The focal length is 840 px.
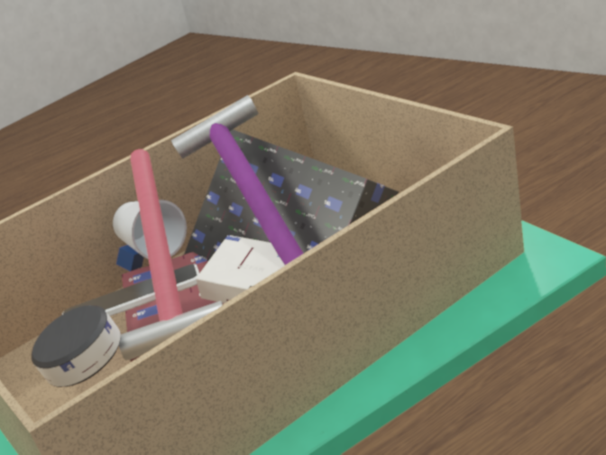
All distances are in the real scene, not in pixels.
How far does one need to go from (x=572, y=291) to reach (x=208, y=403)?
1.485ft

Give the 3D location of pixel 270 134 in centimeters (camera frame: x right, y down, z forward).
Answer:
(-4.8, -13.7, 123.4)

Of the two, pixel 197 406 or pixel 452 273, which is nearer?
pixel 197 406

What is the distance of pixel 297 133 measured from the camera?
126.6 centimetres

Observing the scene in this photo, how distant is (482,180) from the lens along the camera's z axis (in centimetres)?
94.0

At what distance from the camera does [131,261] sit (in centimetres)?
107.0

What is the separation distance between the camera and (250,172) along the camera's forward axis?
3.180 ft

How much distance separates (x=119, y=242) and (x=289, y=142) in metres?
0.304

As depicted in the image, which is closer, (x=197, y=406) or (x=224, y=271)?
(x=197, y=406)

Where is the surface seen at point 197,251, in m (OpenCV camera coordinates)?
(-0.135, 0.031, 1.075)

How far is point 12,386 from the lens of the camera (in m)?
1.012

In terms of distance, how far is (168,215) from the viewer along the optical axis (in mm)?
1072

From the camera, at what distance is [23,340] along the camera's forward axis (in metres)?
1.083

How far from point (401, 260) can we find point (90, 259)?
0.443m

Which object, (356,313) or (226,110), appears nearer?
(356,313)

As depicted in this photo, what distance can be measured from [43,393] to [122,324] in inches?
5.34

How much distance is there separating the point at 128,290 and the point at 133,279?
116mm

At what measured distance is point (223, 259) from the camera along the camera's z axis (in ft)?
2.998

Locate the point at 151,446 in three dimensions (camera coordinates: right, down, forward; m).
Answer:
(-0.137, 0.199, 0.758)

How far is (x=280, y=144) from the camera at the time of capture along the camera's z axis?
1.253 m

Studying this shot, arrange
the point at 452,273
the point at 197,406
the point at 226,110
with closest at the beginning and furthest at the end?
the point at 197,406 → the point at 452,273 → the point at 226,110

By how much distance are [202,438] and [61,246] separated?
0.398 metres

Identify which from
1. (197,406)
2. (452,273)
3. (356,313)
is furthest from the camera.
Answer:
(452,273)
